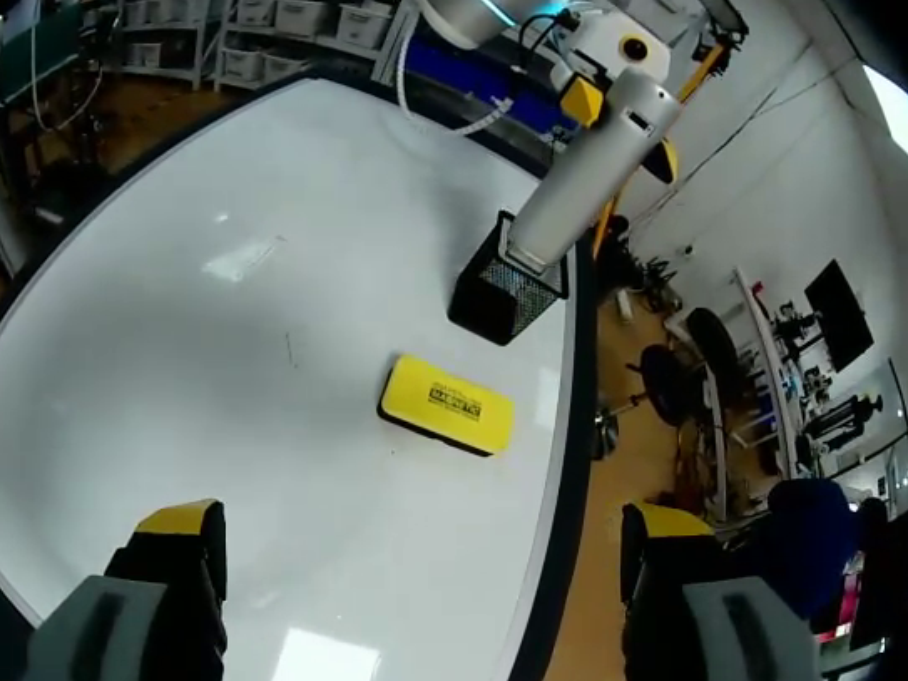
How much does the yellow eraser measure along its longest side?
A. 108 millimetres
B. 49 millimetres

A

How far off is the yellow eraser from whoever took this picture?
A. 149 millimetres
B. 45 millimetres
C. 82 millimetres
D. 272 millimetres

D

